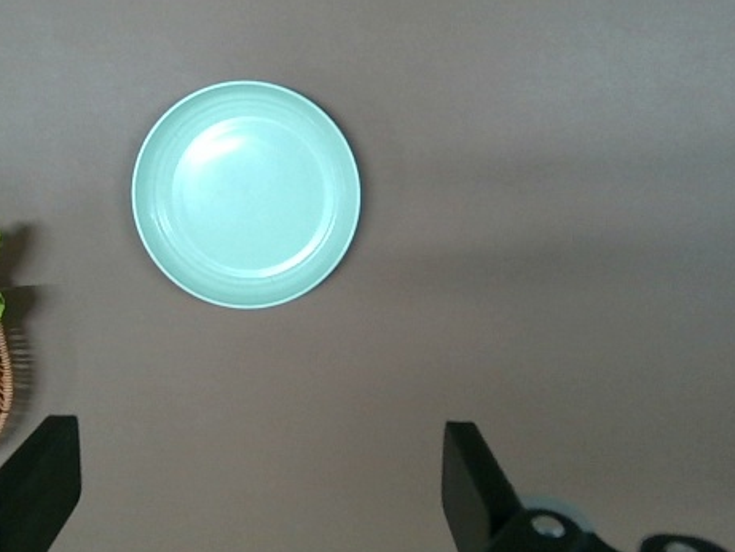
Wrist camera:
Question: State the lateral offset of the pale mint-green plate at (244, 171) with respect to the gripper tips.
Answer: 41mm left

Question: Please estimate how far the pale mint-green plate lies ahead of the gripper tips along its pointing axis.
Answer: 398mm

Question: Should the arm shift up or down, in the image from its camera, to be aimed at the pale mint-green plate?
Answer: Up

